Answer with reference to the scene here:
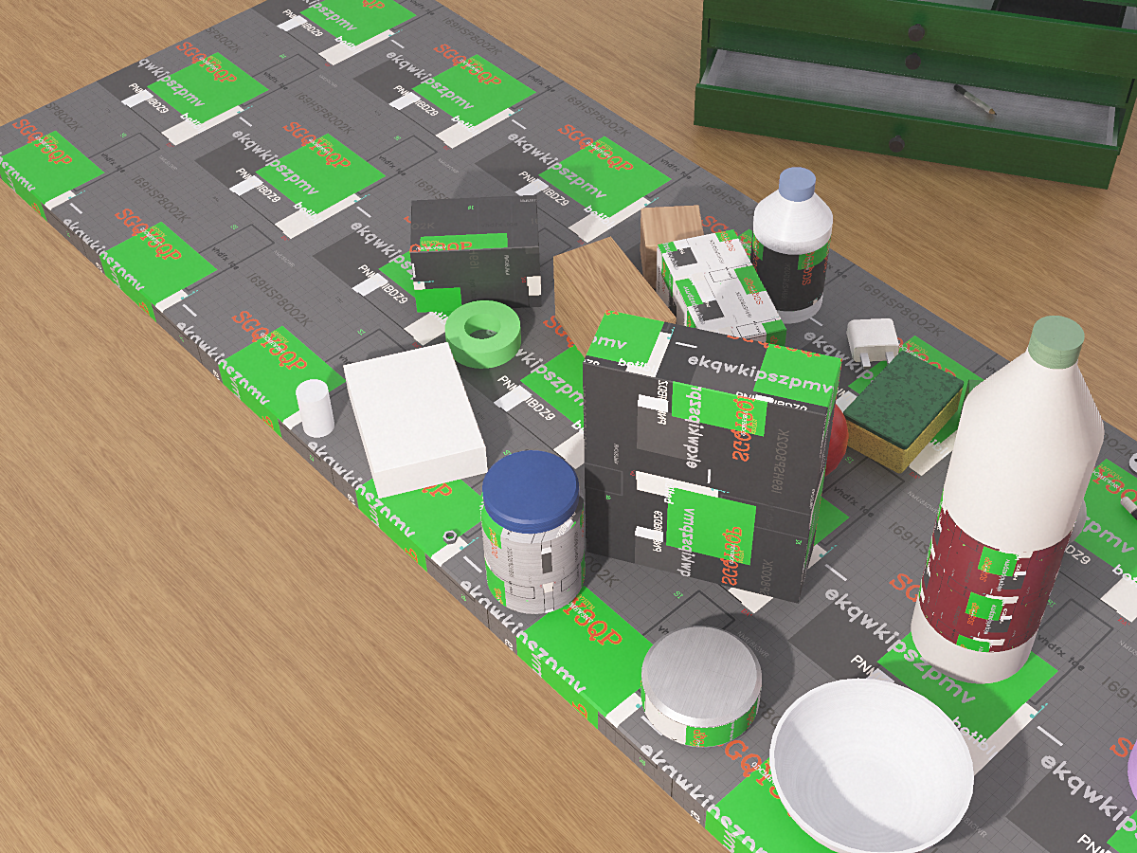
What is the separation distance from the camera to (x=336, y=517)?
7.502 ft

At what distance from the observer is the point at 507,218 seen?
1.39 metres

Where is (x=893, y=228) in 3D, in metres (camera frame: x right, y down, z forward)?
(0.555, -0.337, 2.691)

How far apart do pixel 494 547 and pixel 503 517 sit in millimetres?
39

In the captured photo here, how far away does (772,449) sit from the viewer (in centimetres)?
107.8

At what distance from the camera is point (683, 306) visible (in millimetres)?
1316

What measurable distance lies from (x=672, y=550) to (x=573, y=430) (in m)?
0.17

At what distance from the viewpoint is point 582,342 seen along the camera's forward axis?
4.480 feet

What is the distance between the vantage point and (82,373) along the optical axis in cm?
249.5

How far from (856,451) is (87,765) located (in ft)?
3.91

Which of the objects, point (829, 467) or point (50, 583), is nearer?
point (829, 467)

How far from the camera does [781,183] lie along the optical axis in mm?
1318

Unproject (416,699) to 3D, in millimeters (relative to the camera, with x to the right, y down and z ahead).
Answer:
(-200, 360, 2076)

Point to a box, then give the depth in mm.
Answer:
[415, 420], 1283 mm

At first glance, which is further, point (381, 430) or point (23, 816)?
point (23, 816)

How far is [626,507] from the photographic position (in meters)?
1.17

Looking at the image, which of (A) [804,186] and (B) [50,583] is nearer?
(A) [804,186]

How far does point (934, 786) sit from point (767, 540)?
0.680 feet
